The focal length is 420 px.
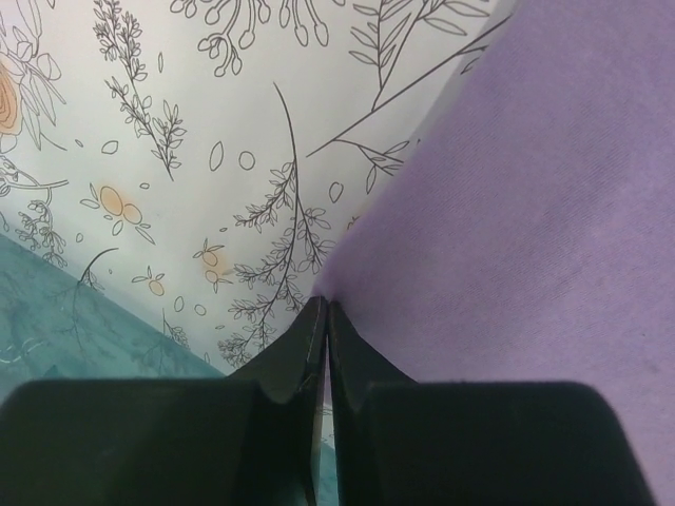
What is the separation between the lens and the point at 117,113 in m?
0.139

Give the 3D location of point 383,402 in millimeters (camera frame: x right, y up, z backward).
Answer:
(4, -11, -33)

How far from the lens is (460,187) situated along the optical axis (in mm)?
109

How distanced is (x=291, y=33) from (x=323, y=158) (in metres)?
0.034

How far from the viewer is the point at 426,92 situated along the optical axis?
0.102 m

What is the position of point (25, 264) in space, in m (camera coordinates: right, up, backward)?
(-0.151, -0.004, -0.204)

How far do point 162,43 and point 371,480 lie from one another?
128 mm

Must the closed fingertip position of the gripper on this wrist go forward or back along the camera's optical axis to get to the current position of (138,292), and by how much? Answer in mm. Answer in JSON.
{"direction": "forward", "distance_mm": 41}

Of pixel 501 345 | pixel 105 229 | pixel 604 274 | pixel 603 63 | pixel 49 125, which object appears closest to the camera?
pixel 603 63

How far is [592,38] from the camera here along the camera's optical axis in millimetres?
84

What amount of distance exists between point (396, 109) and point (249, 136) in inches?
1.81

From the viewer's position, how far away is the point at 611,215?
9.9 centimetres

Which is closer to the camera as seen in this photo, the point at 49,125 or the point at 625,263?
the point at 625,263

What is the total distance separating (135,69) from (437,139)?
0.311ft

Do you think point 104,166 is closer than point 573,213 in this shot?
No

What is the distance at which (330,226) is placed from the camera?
13.3cm

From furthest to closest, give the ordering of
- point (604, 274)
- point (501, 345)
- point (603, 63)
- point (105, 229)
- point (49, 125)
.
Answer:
point (105, 229), point (49, 125), point (501, 345), point (604, 274), point (603, 63)

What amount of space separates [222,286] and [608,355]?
13.4 cm

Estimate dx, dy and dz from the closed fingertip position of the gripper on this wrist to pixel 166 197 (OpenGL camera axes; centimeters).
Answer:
(-5.9, 4.0, -0.2)

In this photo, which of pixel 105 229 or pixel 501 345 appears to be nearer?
pixel 501 345

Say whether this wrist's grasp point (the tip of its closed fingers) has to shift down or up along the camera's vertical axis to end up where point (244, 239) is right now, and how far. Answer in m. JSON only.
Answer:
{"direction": "up", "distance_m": 0.024}

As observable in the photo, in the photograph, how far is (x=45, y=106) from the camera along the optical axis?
14.9 cm

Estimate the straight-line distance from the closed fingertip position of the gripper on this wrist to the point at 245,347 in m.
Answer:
0.054

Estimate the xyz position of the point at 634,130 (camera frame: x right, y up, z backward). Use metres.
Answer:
(0.066, 0.028, -0.089)

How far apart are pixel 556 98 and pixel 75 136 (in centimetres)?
15.7

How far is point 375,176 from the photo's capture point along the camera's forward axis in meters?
0.118

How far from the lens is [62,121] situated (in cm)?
15.0
